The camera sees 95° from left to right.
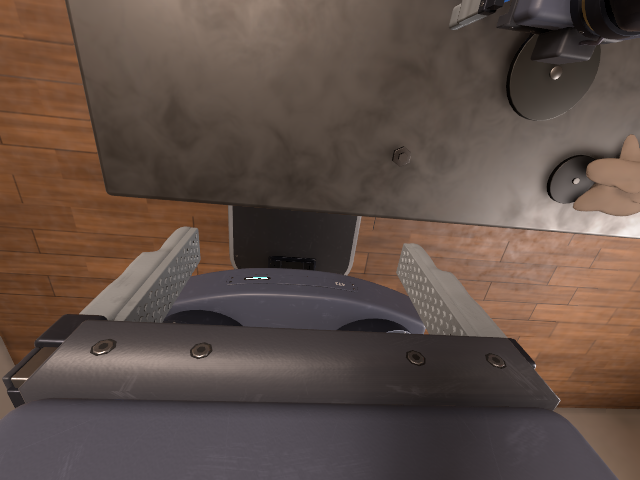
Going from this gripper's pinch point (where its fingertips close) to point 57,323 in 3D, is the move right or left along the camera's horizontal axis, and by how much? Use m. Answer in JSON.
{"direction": "left", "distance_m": 0.063}

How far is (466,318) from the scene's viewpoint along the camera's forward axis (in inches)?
4.24

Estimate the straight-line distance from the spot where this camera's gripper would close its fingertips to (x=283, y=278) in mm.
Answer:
333

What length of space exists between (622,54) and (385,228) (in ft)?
3.130

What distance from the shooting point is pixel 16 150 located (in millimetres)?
1136

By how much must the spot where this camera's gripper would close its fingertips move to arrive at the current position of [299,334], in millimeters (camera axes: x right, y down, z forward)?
(4, 18, -89)

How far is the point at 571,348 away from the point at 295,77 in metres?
2.264

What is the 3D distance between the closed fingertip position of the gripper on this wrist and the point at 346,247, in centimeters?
95.9

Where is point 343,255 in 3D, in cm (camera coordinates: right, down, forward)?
(9.1, 6.0, 113.0)

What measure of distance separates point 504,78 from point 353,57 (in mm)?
245

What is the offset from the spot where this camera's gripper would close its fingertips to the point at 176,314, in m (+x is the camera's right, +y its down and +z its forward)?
(-0.210, 0.108, 0.285)

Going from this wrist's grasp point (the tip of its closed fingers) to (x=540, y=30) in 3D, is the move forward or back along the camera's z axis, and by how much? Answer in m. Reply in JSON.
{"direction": "forward", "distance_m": 0.098}

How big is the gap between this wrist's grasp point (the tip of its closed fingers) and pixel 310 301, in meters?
0.309

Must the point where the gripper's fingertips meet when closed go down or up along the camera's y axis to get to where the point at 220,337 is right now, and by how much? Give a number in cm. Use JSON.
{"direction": "down", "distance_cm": 1.7}

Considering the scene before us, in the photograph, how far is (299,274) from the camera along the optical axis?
505mm

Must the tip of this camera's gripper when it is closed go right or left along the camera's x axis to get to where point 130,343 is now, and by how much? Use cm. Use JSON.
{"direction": "left", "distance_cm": 3.3}

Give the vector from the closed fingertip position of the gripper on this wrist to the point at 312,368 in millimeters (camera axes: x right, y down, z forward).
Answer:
(8, 22, -98)

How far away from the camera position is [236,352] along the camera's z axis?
0.219 feet

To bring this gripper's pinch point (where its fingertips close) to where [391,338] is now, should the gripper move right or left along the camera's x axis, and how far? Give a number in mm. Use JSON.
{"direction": "right", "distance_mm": 28}

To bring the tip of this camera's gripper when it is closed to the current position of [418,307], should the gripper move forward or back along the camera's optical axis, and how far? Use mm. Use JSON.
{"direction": "back", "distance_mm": 24}
